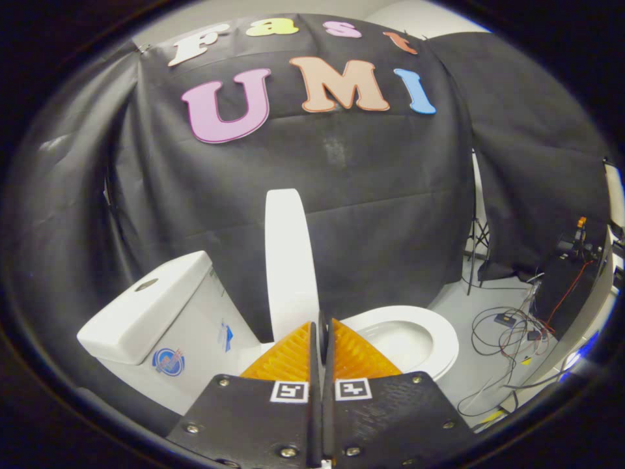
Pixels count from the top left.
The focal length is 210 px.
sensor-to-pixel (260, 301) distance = 73.0 cm
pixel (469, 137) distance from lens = 78.3 cm
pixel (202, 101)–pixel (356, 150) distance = 59.4 cm
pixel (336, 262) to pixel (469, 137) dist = 101.8 cm
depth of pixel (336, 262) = 75.0 cm
